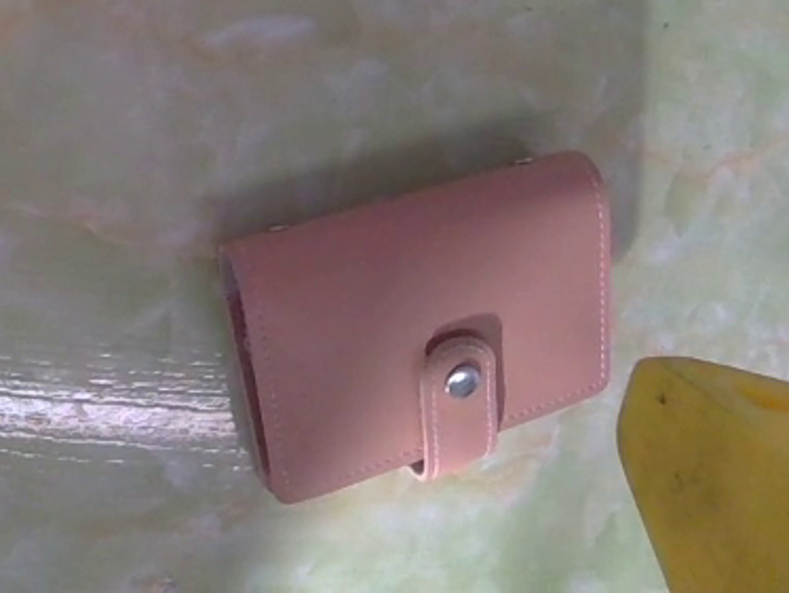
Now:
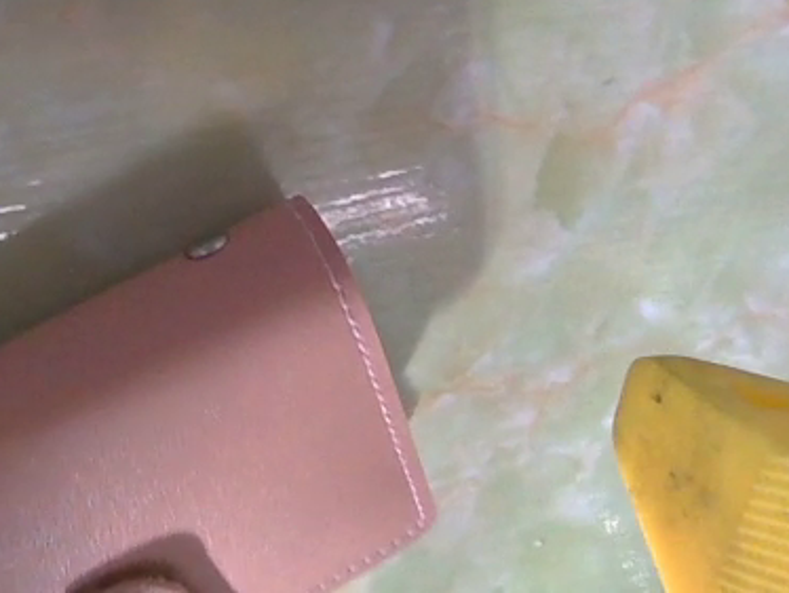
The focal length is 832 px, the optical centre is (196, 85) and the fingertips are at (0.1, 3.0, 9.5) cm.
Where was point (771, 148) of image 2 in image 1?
out of view
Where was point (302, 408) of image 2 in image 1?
[566, 260]
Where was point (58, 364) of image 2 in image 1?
[460, 192]
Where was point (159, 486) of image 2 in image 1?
[490, 282]
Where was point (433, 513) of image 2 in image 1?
[608, 377]
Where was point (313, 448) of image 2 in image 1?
[564, 290]
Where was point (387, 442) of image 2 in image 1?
[598, 308]
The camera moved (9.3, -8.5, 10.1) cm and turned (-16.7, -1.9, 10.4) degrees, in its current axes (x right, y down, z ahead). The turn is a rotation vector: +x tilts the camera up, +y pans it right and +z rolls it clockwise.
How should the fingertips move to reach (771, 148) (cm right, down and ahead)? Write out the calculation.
In image 1: out of view, so can't triangulate
Depth ≈ 16.6 cm
Right of the camera = (x - centre x) · depth / focal length = (771 - 196) · 16.6 / 832 = 11.5 cm
Down from the camera = (y - centre y) · depth / focal length = (148 - 85) · 16.6 / 832 = 1.3 cm
Offset = (right, down, depth) - fingertips = (11.5, 1.3, 16.6) - (0.1, 3.0, 9.5) = (11.4, -1.7, 7.1) cm
If I closed now, would that point be between the fingertips? no
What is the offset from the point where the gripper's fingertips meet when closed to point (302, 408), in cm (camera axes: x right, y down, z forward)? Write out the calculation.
In image 1: (566, 260)
Lens distortion: small
Without the rotation = (566, 260) rotated by (16.7, 1.9, -10.4) degrees = (601, -56)
Parallax in y = -56 - 408 = -464 px
Pixels from centre = -56 - 85 = -141 px
Depth = (focal length · move down - pixels from centre · move ahead) / parallax = (832 · (-8.5) - (-141) · 10.1) / (-464) = (-7072 - (-1424.1)) / (-464) = -5647.9 / (-464) = 12.2 cm
Right of the camera = (x - centre x) · depth / focal length = (302 - 196) · 12.2 / 832 = 1.6 cm
Down from the camera = (y - centre y) · depth / focal length = (408 - 85) · 12.2 / 832 = 4.7 cm
Offset = (right, down, depth) - fingertips = (1.6, 4.7, 12.2) - (0.1, 3.0, 9.5) = (1.5, 1.7, 2.7) cm
If I closed now, would that point be between the fingertips? no
